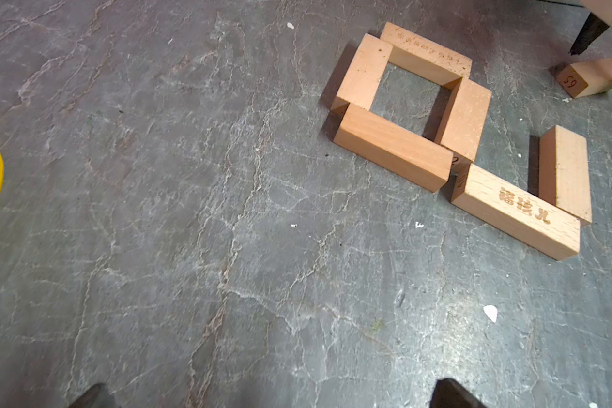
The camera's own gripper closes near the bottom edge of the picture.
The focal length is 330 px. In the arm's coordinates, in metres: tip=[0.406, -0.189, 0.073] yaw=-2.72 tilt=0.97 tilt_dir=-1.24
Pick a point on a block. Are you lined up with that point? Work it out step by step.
Block: at (534, 221)
Where the gripper would land if lowered straight down: (256, 398)
Offset right in the picture ≈ 0.173 m
Offset up in the picture ≈ 0.091 m
Picture right, in the arm's axes = (cos(yaw), sin(yaw)) = (cos(-2.72), sin(-2.72)) = (-0.912, -0.409)
Picture up, in the arm's axes = (-sin(yaw), cos(yaw)) = (0.409, -0.912)
Move = offset right · picture right + offset up · picture up = 0.173 · (-0.912, -0.409) + 0.091 · (0.409, -0.912) = (-0.121, -0.154) m
New position = tip + move = (0.406, -0.189) + (-0.121, -0.154) = (0.285, -0.343) m
Distance to move = √((-0.121)² + (-0.154)²) = 0.196 m
Lined up (within 0.02 m)? 0.196 ≥ 0.02, so no
